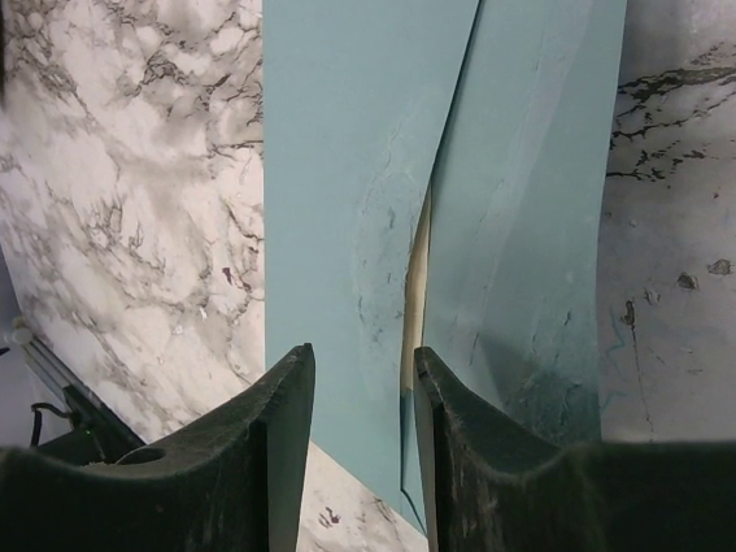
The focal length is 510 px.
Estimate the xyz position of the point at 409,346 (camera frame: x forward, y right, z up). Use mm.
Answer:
(181, 15, -25)

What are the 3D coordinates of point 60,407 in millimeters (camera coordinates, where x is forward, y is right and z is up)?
(648, -392, -167)

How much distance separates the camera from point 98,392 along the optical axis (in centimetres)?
51.7

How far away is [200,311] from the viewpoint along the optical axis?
0.976 ft

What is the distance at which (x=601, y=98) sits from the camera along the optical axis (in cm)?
11.6

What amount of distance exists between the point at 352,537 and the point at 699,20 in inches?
9.86

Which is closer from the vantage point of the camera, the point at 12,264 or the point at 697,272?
the point at 697,272

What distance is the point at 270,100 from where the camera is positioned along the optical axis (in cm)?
19.9

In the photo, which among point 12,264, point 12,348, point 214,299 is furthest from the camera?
point 12,348

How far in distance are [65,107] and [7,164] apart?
0.204 m

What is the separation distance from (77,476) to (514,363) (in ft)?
0.408

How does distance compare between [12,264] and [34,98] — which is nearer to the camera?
[34,98]

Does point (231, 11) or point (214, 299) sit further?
point (214, 299)

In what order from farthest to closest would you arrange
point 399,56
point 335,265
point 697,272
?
point 335,265, point 399,56, point 697,272

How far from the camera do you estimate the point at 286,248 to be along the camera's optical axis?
0.218 meters

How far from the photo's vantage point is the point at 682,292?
11.8 cm

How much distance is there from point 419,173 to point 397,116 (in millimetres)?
19

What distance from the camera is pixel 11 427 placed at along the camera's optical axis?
73.9 centimetres

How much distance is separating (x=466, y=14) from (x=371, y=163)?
2.10 inches

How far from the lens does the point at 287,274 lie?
22.3 cm

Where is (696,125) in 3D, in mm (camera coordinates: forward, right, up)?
(107, 71, 32)

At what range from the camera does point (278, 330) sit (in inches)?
9.52

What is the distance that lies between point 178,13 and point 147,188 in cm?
10.7
